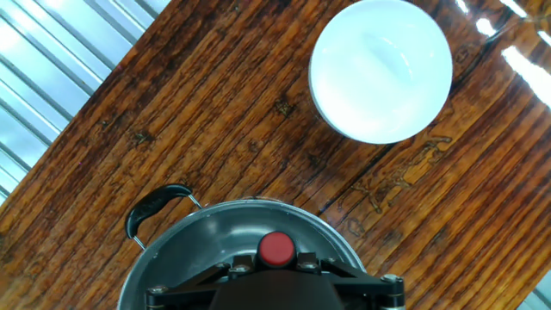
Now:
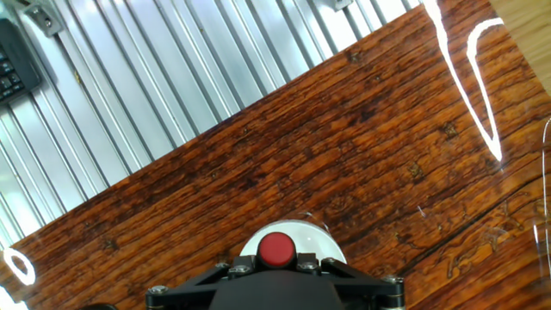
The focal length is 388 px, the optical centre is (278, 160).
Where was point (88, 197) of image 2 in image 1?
[94, 90]
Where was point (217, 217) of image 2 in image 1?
[259, 59]
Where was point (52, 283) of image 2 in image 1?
[86, 213]
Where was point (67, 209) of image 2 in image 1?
[74, 114]
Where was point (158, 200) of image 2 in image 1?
[181, 62]
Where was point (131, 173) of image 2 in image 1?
[135, 41]
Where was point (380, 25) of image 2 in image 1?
out of view
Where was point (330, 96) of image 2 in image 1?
out of view
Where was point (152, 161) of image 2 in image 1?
[156, 16]
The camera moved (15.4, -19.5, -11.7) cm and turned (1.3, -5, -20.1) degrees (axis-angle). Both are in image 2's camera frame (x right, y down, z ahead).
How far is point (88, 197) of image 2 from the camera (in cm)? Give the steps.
In image 1: (94, 90)
Lens distortion: small
Without the rotation = (94, 90) rotated by (-1.3, 5, 20.1) degrees = (166, 50)
Shift in y = 50 - 197 = -147 px
Pixels from centre = 50 - 160 = -110 px
Depth = (focal length * move down - pixels from centre * move ahead) / shift = (388 * (-19.5) - (-110) * (-11.7)) / (-147) = (-7566 - 1287) / (-147) = -8853 / (-147) = 60.2 cm
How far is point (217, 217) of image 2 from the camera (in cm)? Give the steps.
In image 1: (259, 59)
Lens distortion: small
Without the rotation = (259, 59) rotated by (-1.3, 5, 20.1) degrees = (326, 73)
Shift in y = 73 - 217 = -144 px
Pixels from centre = 73 - 160 = -87 px
Depth = (focal length * move down - pixels from centre * move ahead) / shift = (388 * (-19.5) - (-87) * (-11.7)) / (-144) = (-7566 - 1017.9) / (-144) = -8583.9 / (-144) = 59.6 cm
